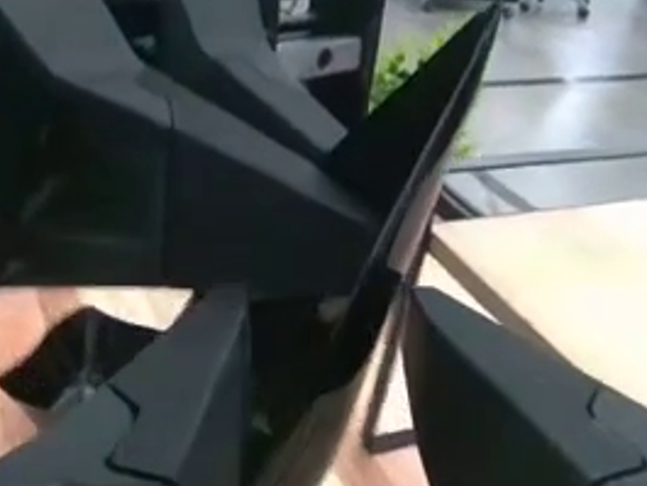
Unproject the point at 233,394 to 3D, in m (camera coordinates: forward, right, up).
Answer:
(0.088, -0.010, -0.016)

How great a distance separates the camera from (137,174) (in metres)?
0.13

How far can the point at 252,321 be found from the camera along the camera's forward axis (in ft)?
0.41

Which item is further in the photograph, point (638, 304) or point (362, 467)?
point (362, 467)

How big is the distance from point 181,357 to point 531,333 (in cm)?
28.4

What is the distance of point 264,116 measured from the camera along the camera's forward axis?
5.35 inches

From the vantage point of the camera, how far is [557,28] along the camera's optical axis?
13.985 feet

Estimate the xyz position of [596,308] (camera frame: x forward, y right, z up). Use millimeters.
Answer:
(364, 119, -28)

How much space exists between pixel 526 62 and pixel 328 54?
369.4cm

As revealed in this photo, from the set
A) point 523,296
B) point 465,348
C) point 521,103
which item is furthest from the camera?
point 521,103

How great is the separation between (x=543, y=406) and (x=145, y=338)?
0.41 meters

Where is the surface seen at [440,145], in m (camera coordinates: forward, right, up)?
(0.109, 0.016, 0.013)

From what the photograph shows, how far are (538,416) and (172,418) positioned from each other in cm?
3.2

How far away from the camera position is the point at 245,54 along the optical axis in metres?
0.14

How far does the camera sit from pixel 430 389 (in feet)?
0.32

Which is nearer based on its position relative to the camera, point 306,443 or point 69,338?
point 306,443

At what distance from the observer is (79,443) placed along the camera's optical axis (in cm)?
6.3

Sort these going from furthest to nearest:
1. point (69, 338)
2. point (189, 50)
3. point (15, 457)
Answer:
point (69, 338) > point (189, 50) > point (15, 457)

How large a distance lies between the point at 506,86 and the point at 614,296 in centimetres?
320.3

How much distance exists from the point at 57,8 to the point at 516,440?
0.10 m

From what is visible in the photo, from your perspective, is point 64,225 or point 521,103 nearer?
point 64,225

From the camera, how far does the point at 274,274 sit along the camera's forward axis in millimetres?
122

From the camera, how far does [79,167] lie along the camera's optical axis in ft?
0.43
